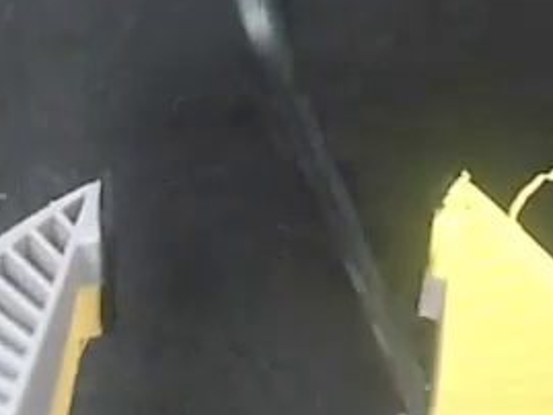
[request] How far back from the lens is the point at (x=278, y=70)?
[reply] 154 mm
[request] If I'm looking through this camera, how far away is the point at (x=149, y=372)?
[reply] 157 mm
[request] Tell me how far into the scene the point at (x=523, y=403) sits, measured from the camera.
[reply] 94 mm
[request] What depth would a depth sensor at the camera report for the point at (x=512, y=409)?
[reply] 93 mm
